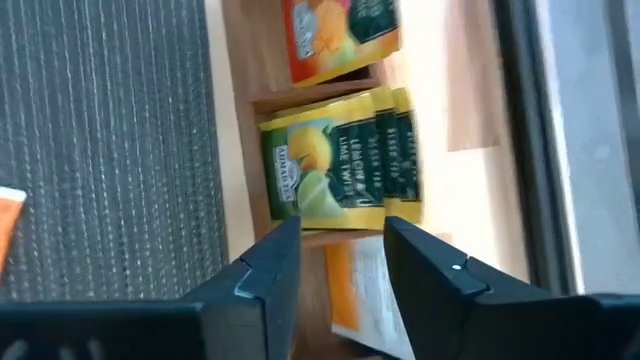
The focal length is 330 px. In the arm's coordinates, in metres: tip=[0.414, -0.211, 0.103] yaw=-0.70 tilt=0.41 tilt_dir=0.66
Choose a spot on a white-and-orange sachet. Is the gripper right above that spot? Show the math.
White-and-orange sachet: at (365, 290)
Where the gripper would land: (326, 218)
Gap right in the image ~ 0.024 m
Gap up in the image ~ -0.041 m
Image right, in the arm's axes = (cos(yaw), sin(yaw)) = (cos(-0.70), sin(-0.70)) = (0.765, -0.644)
Image up, in the arm's axes = (-sin(yaw), cos(yaw)) = (0.644, 0.765)
Move = gap right * image right + gap up * image up = 0.024 * (0.765, -0.644) + (-0.041) * (0.644, 0.765) = (-0.008, -0.047) m
Target = tip + move = (0.414, -0.211) + (-0.008, -0.047) = (0.406, -0.258) m
Length of the move = sqrt((-0.008)**2 + (-0.047)**2) = 0.048 m
Lined up (within 0.02 m)? 0.048 >= 0.02, so no
